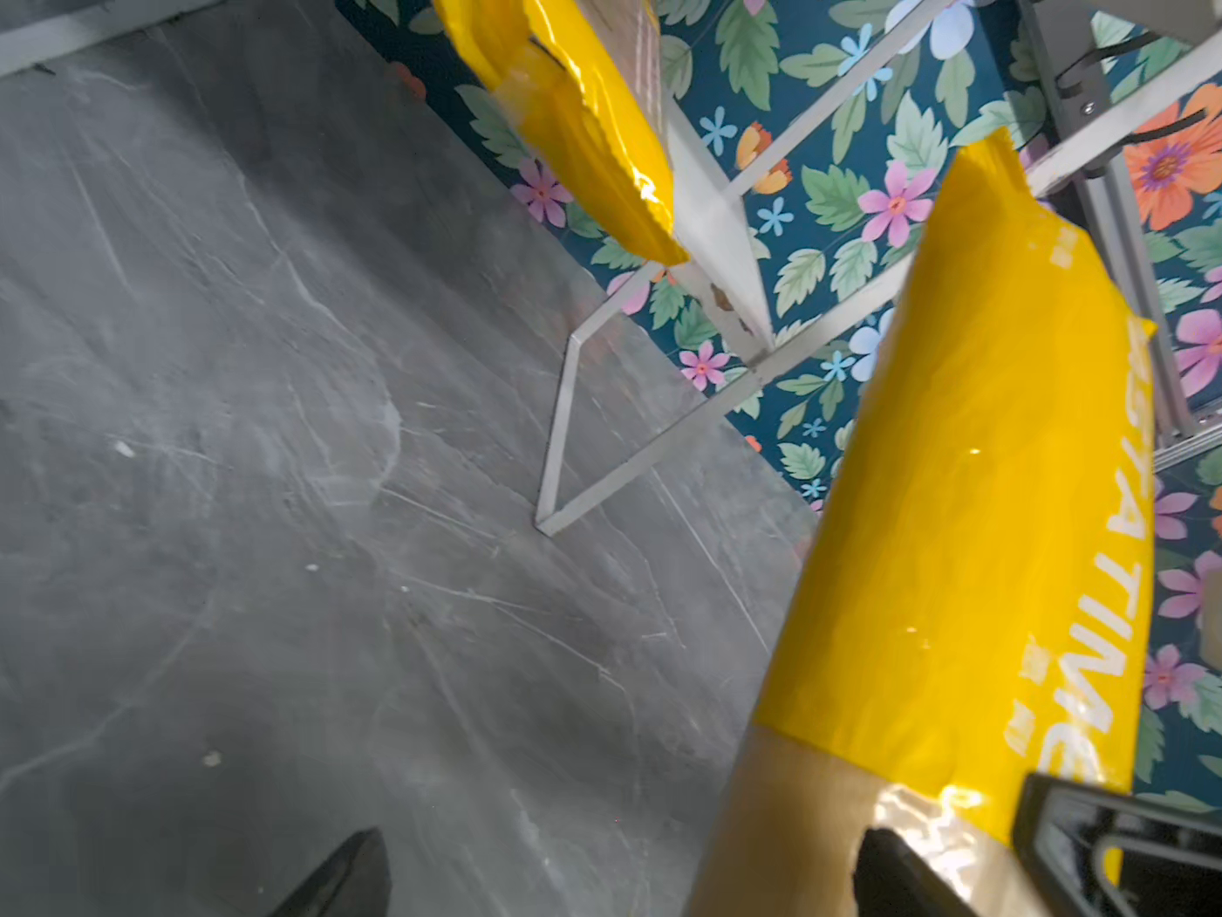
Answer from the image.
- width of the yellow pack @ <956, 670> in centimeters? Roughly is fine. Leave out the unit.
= 7
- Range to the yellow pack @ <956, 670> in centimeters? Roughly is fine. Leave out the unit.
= 11
